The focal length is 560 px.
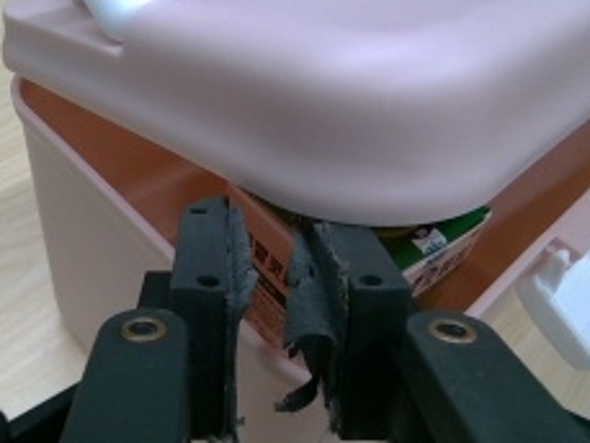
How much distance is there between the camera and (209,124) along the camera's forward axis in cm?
11.1

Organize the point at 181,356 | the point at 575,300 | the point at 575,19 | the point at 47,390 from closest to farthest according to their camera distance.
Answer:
1. the point at 181,356
2. the point at 575,19
3. the point at 575,300
4. the point at 47,390

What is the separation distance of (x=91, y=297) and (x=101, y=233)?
48mm

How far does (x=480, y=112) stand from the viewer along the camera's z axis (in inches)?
4.59

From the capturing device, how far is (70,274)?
0.206m

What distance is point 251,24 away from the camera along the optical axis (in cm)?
10.2

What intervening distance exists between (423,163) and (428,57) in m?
0.017

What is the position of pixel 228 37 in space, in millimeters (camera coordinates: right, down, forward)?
(-12, -34, 101)

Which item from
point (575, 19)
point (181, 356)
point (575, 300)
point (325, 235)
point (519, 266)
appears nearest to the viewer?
point (181, 356)

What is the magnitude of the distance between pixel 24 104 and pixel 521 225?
0.798 ft

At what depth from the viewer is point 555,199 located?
0.940 ft

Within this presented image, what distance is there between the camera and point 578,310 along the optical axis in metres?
0.191

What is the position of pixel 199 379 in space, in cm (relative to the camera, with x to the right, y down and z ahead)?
(-1.4, 2.2, 7.8)

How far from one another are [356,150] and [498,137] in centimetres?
4.5

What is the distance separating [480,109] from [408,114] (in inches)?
1.22

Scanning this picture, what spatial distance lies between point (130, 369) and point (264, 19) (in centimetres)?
6.9

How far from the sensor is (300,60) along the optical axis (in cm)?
9.3

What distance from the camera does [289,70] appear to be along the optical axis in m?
0.093

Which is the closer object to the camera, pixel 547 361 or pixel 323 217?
pixel 323 217

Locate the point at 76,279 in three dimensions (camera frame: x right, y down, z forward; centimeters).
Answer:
(-8.4, 2.2, 20.5)

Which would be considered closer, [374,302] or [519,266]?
[374,302]

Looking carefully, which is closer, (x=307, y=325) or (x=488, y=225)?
(x=307, y=325)

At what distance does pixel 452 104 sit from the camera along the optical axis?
0.103 meters
